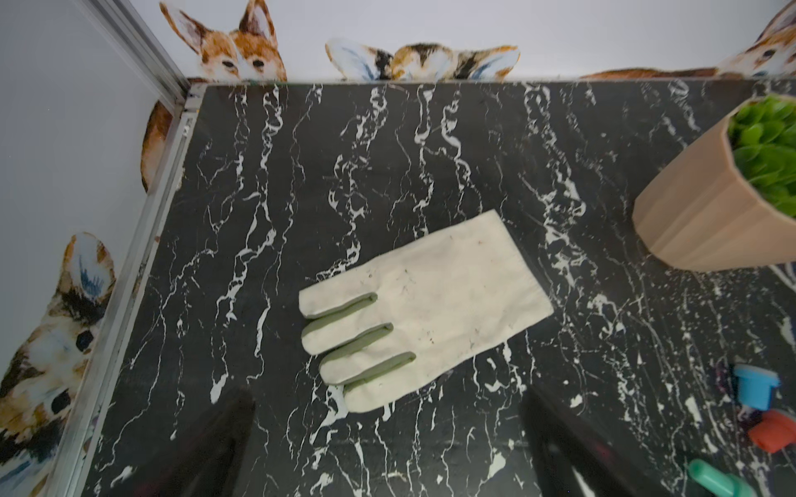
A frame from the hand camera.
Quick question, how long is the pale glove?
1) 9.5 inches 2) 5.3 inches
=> 1
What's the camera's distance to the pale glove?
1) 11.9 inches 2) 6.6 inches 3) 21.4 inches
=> 1
